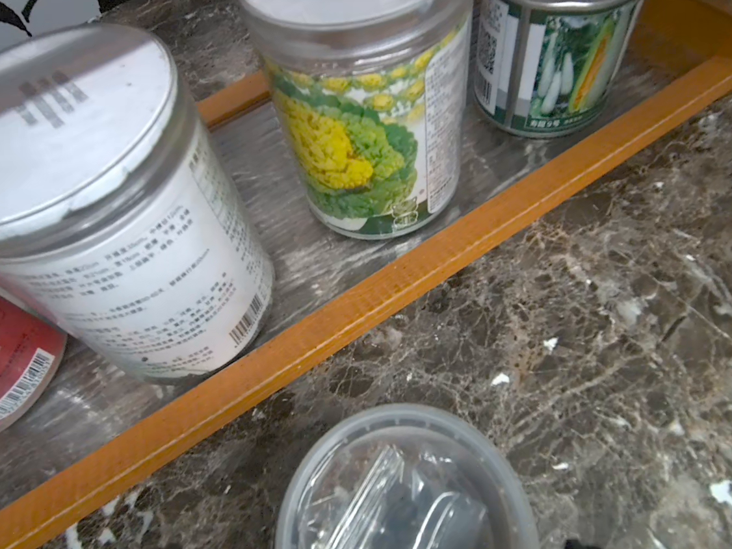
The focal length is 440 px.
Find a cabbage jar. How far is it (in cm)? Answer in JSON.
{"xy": [356, 11], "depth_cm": 13.1}
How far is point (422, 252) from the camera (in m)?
0.202
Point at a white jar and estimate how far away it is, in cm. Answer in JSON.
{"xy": [57, 168], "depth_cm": 11.4}
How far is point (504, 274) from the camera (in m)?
0.218
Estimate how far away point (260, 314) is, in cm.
19.8
